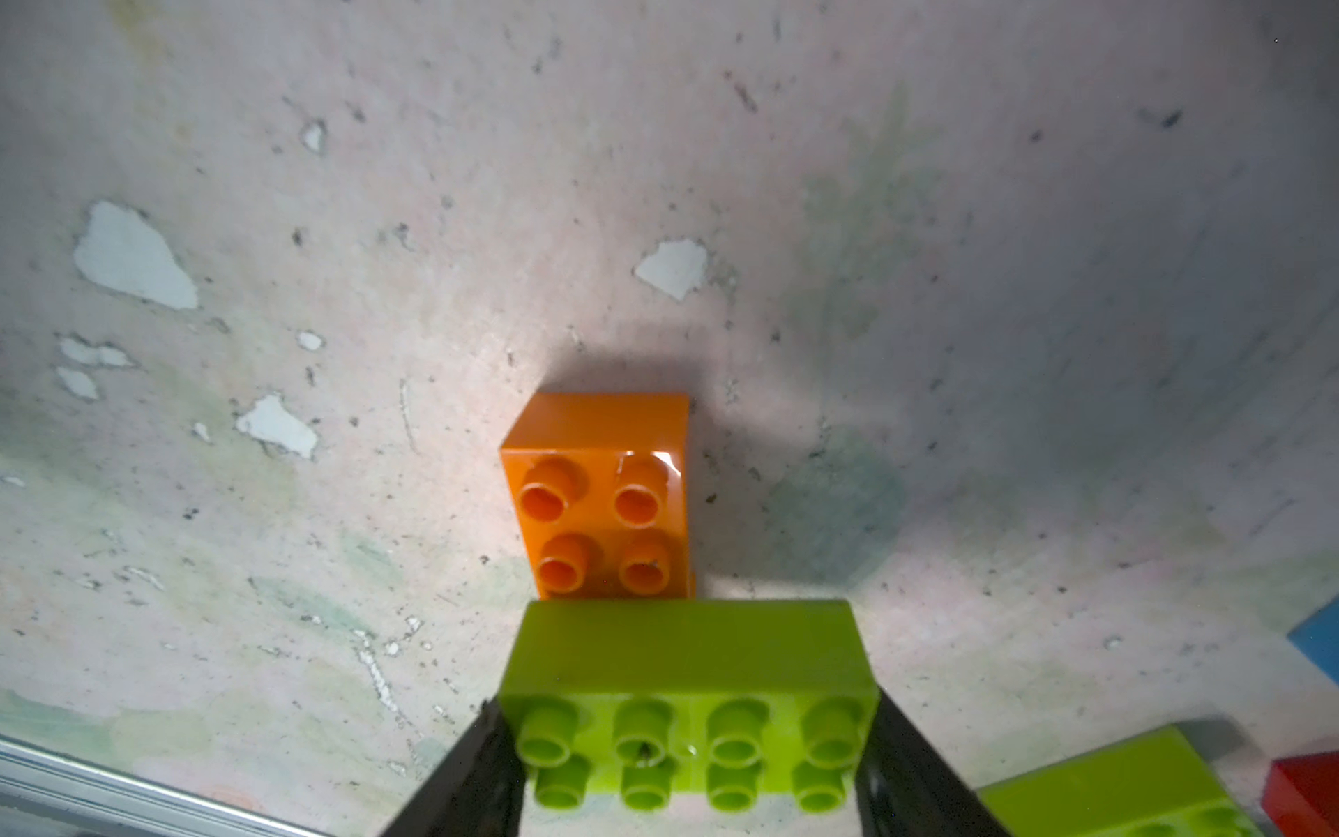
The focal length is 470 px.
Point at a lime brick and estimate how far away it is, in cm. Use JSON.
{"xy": [690, 673], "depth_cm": 7.6}
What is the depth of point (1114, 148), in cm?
7.1
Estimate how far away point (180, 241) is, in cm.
8.7
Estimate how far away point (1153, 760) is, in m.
0.139
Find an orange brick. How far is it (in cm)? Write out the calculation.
Pixel: (600, 493)
Opposite edges: (511, 498), (685, 492)
Apparent span = sqrt((685 - 511)^2 + (498 - 492)^2) = 174 px
Actual span: about 2.9 cm
Distance from the camera = focal length * actual span / apparent span = 470 * 2.9 / 174 = 7.8 cm
